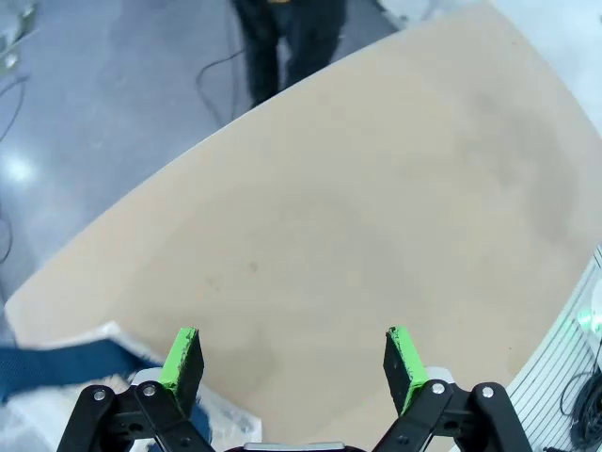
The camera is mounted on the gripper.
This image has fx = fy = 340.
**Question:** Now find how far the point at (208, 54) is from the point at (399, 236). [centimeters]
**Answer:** 130.8 cm

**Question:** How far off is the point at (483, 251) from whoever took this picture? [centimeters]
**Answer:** 47.4 cm

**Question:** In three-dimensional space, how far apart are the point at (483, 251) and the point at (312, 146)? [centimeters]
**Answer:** 30.6 cm

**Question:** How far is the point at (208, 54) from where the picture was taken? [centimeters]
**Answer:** 134.3 cm

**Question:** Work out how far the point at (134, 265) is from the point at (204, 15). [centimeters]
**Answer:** 148.3 cm

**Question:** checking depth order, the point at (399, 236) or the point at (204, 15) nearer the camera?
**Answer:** the point at (399, 236)

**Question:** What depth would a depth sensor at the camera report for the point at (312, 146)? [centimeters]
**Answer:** 47.6 cm

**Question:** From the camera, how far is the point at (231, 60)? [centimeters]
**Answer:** 135.0 cm

